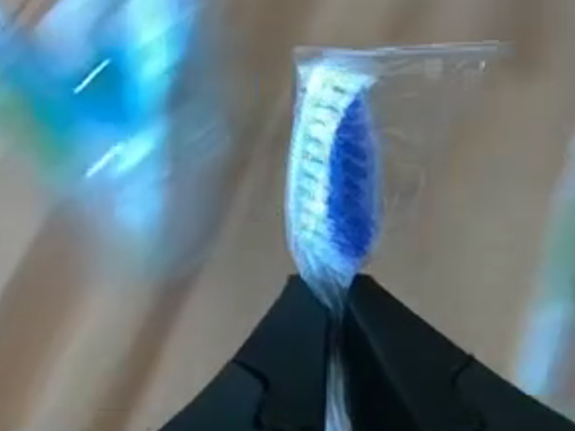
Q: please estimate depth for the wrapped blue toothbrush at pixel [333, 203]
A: It's roughly 92mm from the lens.
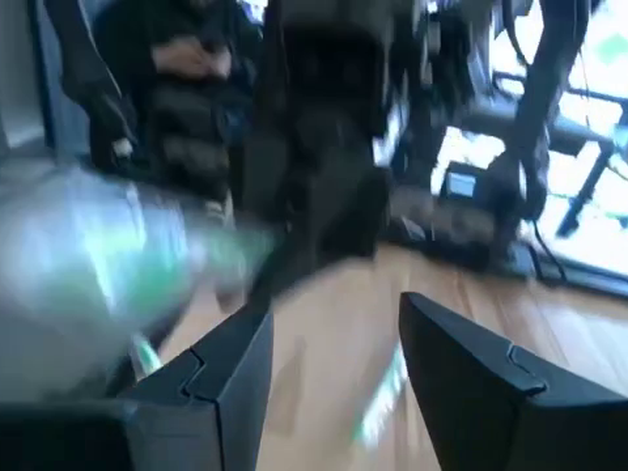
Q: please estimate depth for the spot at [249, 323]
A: It's roughly 85mm from the lens.
